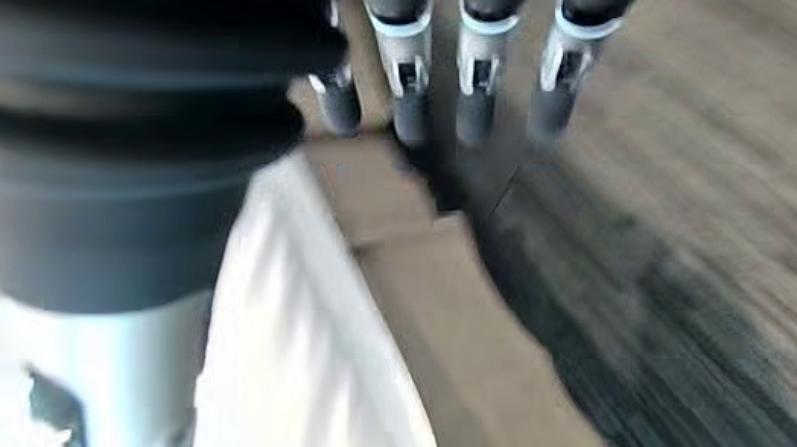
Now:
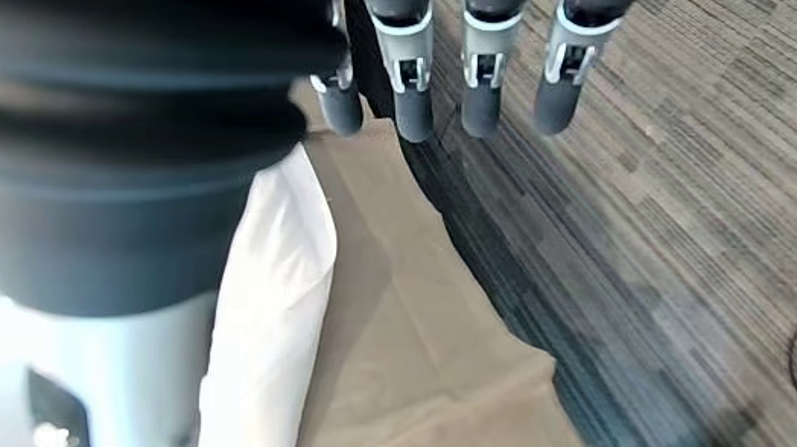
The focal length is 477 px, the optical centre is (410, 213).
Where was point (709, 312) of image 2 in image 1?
out of view
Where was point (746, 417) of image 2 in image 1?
out of view
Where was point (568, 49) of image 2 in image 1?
on the gripper
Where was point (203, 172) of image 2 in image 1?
on the gripper
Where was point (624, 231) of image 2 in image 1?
[793, 356]
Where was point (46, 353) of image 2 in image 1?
on the gripper
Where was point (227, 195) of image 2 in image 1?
on the gripper
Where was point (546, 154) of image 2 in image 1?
[662, 240]
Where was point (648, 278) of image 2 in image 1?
out of view
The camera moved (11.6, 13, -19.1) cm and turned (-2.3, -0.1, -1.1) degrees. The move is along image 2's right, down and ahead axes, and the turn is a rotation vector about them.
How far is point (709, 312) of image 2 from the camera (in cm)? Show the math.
In image 1: out of view, so can't triangulate
Depth ≈ 68.6 cm
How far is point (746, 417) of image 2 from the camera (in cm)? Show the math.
In image 1: out of view, so can't triangulate
Depth ≈ 65.7 cm
